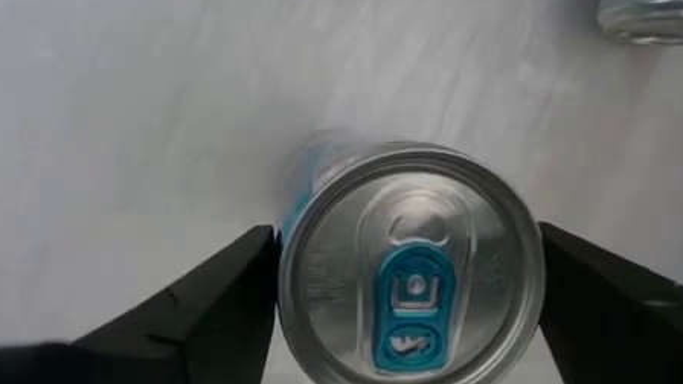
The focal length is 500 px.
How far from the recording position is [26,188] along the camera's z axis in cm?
21.2

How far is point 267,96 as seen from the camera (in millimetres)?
220

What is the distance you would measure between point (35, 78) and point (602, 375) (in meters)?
0.227

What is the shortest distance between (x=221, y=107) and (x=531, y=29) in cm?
15.0

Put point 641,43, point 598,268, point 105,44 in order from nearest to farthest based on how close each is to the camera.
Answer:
point 598,268, point 105,44, point 641,43

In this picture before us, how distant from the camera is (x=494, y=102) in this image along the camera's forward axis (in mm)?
233

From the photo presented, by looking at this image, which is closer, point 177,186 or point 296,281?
point 296,281

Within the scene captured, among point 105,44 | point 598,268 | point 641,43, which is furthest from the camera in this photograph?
point 641,43

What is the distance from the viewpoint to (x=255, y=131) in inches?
8.71

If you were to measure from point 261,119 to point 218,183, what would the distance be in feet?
0.113

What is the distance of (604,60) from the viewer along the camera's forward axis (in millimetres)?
238

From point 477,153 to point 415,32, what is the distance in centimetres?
6.4

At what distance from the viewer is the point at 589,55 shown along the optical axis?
0.236 metres

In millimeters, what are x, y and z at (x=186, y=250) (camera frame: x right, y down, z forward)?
(-69, 26, 224)

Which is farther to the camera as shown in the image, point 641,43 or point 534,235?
point 641,43

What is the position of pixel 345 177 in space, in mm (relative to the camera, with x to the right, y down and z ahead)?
(1, -3, 97)

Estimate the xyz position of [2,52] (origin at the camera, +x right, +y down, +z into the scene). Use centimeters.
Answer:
(-14.1, -5.8, 20.4)

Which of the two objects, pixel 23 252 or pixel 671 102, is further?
pixel 671 102

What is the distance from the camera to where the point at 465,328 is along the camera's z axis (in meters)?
0.100

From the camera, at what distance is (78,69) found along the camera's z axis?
0.209m

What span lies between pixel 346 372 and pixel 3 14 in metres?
0.206

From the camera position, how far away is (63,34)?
206 mm

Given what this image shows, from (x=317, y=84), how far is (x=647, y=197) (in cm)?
17.8
